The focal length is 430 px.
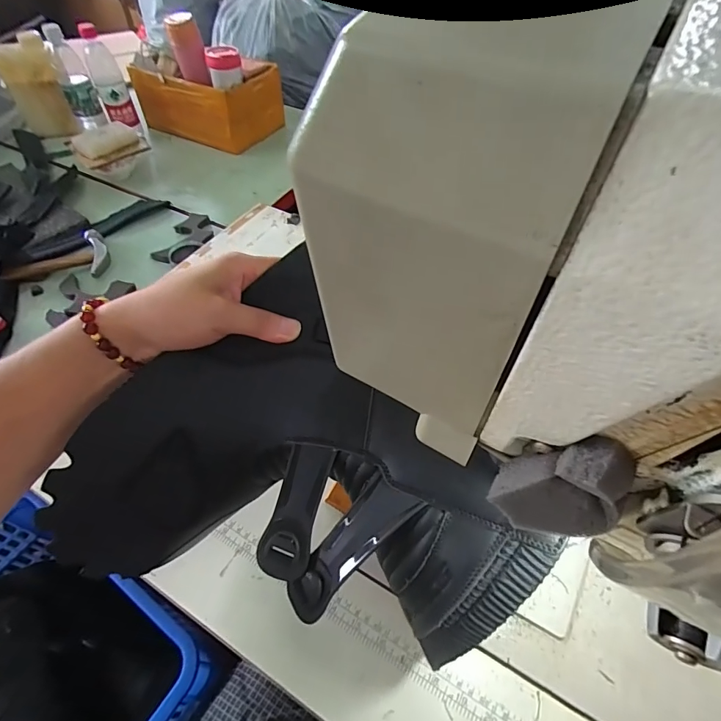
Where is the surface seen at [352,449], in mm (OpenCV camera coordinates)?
(-5, 61, 293)

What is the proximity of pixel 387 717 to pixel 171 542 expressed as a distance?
0.22m

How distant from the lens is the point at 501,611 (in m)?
0.24

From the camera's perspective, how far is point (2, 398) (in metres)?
0.27

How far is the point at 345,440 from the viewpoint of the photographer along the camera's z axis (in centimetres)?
29.5

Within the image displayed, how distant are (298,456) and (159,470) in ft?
0.33

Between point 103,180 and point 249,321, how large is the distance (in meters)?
0.86

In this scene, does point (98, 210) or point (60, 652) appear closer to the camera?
point (60, 652)

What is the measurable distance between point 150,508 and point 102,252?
24.75 inches

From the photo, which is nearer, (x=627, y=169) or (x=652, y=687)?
(x=627, y=169)

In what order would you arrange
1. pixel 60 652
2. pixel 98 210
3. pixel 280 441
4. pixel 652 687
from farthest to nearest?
pixel 98 210 > pixel 60 652 > pixel 652 687 > pixel 280 441

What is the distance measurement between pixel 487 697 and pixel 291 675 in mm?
163

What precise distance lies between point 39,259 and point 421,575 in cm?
83.2

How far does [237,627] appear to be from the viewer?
38.2cm

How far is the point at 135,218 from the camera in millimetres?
855

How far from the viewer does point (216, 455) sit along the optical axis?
311mm

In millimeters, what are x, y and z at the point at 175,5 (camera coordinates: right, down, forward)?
(-574, -1104, 1327)

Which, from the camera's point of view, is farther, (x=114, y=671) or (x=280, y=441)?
(x=114, y=671)

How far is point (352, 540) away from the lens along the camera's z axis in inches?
10.82

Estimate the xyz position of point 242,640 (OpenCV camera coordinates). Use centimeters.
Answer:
(-10.4, 24.6, 37.5)

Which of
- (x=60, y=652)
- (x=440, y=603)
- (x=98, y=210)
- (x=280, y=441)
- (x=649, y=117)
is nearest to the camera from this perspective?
(x=649, y=117)

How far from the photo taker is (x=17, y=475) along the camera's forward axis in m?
0.29

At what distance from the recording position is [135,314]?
265 mm
